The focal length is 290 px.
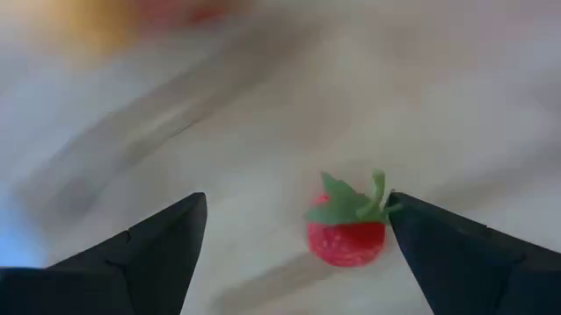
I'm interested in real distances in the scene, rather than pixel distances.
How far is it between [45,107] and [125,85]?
1.58 inches

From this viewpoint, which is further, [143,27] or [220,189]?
[220,189]

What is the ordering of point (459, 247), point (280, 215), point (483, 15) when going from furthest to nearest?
point (280, 215)
point (483, 15)
point (459, 247)

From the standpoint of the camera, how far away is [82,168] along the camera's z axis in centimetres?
13.5

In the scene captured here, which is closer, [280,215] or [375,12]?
[375,12]

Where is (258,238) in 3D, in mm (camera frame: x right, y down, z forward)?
(-11, 40, 143)

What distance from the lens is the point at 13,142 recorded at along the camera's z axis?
0.13m

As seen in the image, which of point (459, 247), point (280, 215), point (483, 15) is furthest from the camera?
point (280, 215)

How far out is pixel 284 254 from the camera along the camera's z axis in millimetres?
146

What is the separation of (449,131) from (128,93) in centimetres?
13.8

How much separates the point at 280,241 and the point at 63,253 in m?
0.12

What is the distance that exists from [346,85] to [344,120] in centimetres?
1.5

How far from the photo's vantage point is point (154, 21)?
112mm

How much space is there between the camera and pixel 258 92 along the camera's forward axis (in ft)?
0.39

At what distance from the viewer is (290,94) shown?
11.9 cm

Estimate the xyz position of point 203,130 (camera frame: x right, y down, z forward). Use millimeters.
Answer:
(-34, -12, 126)

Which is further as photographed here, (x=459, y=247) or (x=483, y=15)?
(x=483, y=15)

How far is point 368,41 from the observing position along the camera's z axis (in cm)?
11.1

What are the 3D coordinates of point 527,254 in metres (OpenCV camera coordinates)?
(0.054, 0.021, 0.062)

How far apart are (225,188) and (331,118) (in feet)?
0.19

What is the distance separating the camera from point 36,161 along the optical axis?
13.5 centimetres

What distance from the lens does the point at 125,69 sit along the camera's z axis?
0.391 ft

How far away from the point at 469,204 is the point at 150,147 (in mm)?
149
